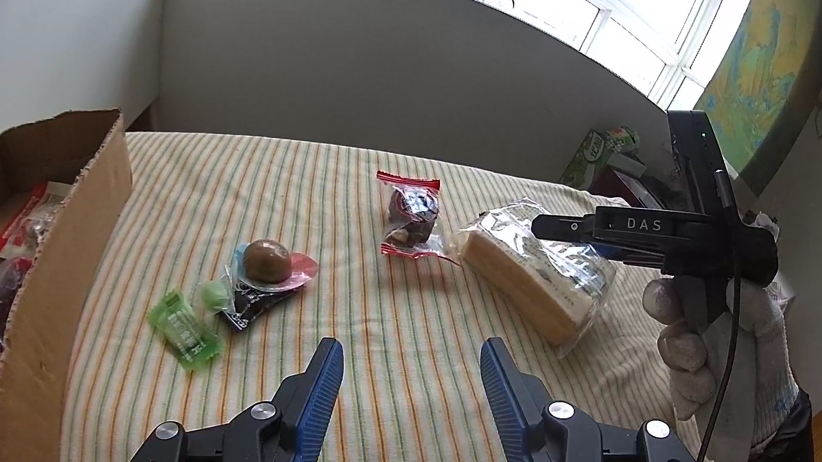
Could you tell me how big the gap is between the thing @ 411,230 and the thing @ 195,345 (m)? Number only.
0.110
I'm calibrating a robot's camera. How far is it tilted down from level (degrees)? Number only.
38
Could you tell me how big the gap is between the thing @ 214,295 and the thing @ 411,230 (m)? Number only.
0.098
